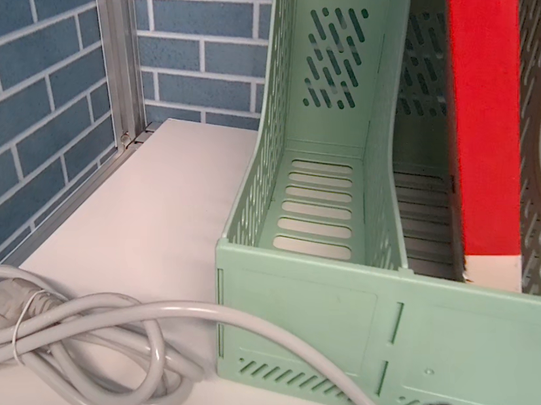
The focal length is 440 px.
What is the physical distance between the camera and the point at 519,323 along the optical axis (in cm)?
19.4

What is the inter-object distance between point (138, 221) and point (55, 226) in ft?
0.28

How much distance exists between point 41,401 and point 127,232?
0.507 feet

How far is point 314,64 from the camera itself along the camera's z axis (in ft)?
1.34

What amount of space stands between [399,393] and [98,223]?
0.26m

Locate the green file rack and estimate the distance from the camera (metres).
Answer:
(480, 355), 0.206 metres

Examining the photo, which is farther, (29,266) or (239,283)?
(29,266)

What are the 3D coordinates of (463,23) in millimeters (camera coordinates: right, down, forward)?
(66, -59, 157)

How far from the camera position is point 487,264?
0.20 meters

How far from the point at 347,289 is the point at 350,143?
0.26 m

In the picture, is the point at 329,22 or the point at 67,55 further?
the point at 67,55

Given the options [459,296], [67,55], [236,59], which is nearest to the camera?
[459,296]

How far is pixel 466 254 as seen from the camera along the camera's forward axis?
0.655 ft

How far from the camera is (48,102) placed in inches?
16.01

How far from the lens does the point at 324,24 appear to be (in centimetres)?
38.9

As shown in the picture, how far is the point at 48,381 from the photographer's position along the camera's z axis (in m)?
0.22

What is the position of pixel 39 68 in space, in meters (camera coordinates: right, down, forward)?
(-0.222, -0.119, 0.385)

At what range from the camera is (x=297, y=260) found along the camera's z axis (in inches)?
7.80
